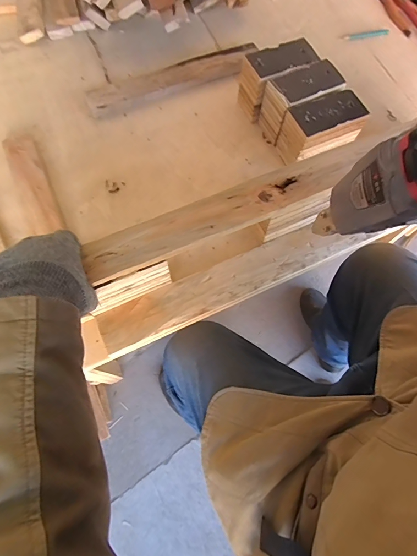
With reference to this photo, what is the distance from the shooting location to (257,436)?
1.418ft

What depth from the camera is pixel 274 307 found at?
1.085 metres

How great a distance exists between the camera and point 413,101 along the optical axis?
25.60 inches

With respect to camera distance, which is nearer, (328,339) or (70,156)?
(70,156)

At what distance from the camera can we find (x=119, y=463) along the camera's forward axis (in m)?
0.936

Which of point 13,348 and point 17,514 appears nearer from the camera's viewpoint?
point 17,514

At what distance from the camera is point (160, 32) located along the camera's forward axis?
2.196 feet

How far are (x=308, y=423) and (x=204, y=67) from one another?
0.636 metres

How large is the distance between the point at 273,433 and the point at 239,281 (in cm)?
20.7

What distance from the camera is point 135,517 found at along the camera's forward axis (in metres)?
0.912

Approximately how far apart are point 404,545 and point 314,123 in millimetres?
511

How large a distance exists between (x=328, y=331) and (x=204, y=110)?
2.029 feet

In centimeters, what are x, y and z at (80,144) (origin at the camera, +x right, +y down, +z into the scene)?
(-22.2, -23.2, 57.5)

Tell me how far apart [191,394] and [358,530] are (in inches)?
14.72

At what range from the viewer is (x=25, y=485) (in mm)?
199

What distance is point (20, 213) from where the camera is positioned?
20.38 inches

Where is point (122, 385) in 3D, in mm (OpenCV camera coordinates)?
(-260, 327, 1007)

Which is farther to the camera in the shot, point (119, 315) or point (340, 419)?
point (119, 315)

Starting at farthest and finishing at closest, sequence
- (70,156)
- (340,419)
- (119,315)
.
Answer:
1. (70,156)
2. (119,315)
3. (340,419)

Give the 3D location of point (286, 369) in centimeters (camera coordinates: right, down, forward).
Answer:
(13.2, 15.5, 56.0)

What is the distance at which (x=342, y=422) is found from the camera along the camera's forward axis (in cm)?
39.1

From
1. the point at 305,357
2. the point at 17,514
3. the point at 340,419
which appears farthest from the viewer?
the point at 305,357

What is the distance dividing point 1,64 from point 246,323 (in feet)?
2.867
